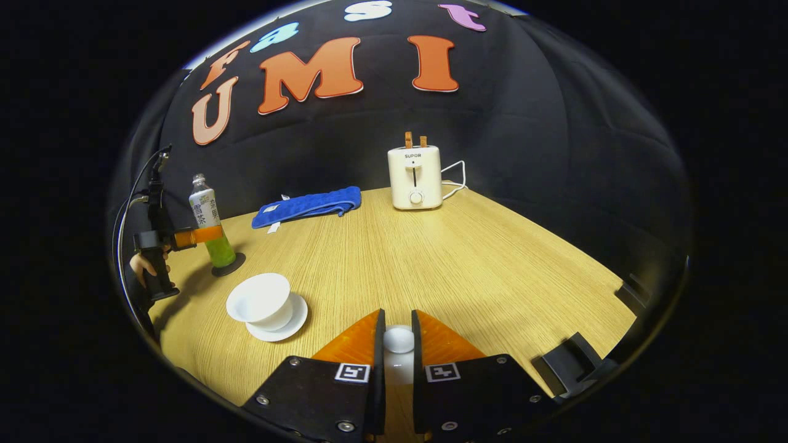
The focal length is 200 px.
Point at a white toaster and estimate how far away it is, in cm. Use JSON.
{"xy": [414, 163], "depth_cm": 44.3}
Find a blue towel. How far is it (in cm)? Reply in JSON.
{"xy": [310, 205], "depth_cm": 55.2}
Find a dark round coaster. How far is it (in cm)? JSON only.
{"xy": [239, 260], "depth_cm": 33.5}
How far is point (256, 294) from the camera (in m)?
0.179
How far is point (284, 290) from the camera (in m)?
0.169
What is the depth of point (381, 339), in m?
0.100
